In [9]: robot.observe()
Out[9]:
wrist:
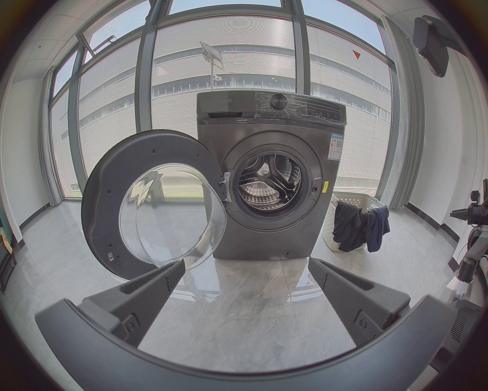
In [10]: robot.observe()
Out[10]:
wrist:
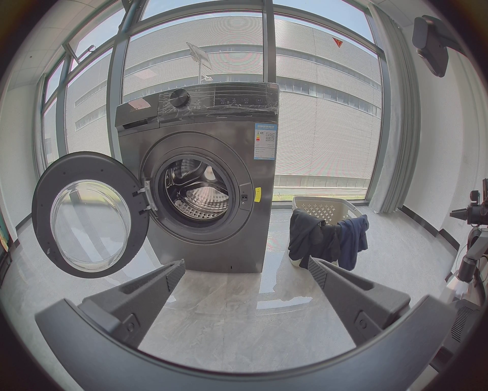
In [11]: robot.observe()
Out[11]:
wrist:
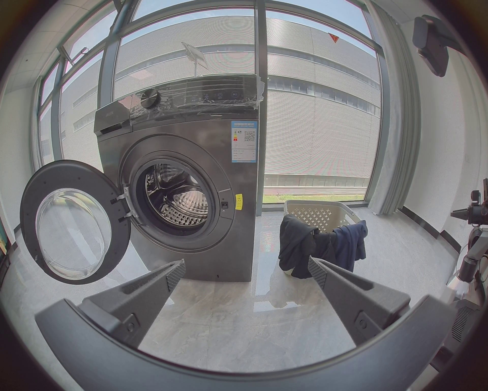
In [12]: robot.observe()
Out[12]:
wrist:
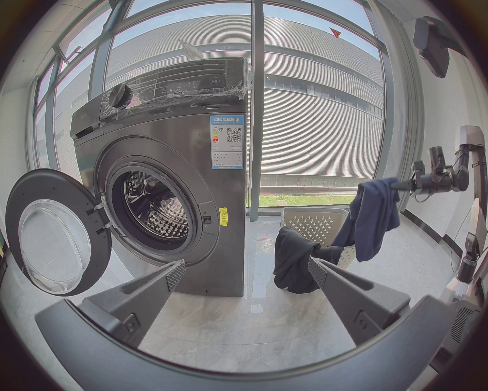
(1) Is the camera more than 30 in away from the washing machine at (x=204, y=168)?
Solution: no
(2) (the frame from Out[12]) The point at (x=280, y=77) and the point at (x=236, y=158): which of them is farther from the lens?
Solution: point at (x=280, y=77)
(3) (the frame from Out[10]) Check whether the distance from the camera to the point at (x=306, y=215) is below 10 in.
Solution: no
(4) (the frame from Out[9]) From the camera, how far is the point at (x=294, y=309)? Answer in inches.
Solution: 18.1
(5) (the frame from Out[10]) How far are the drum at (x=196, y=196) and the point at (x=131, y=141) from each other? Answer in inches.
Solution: 18.6
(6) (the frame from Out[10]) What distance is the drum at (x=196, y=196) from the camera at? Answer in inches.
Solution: 30.7
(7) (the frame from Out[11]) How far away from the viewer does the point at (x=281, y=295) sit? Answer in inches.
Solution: 21.0
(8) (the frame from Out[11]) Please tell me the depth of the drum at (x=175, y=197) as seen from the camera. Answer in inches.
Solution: 28.6
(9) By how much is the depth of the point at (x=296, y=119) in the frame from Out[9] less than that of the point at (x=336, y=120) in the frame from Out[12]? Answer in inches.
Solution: 19.9
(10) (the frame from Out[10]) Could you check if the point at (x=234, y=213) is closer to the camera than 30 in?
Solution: yes
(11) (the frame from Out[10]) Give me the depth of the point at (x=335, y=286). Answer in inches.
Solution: 2.4
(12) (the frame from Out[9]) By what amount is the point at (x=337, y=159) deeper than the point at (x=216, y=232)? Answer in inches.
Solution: 3.2
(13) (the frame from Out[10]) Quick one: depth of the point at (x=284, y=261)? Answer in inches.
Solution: 28.6
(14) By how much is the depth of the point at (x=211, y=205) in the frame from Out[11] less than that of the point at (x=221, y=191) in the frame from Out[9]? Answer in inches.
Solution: 2.7
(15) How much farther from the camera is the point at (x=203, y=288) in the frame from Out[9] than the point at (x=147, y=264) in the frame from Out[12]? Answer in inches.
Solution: 5.5
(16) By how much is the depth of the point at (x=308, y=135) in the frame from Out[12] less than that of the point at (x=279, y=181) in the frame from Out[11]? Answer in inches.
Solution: 9.8
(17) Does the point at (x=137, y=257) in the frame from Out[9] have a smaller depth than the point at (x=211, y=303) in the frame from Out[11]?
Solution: yes
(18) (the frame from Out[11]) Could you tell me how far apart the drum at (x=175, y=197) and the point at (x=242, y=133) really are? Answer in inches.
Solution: 23.4
